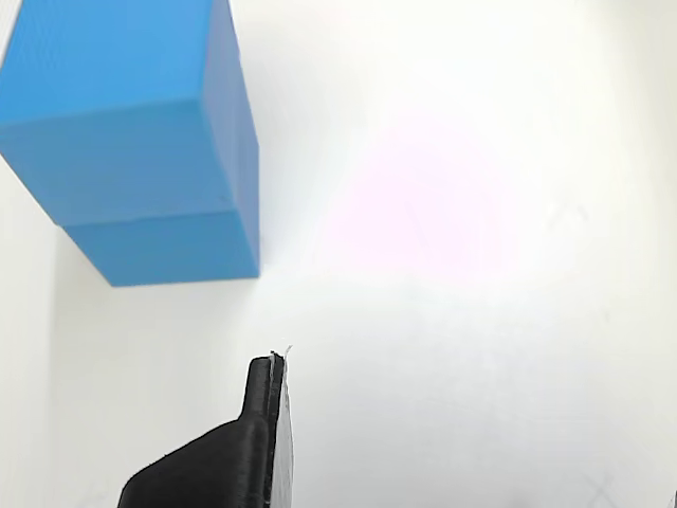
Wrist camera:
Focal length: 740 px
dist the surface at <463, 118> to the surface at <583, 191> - 5.1 centimeters
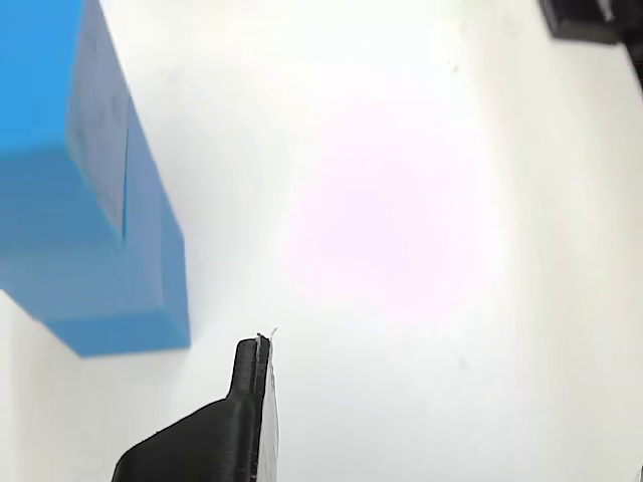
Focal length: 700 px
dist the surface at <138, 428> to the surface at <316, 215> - 11.7 centimeters
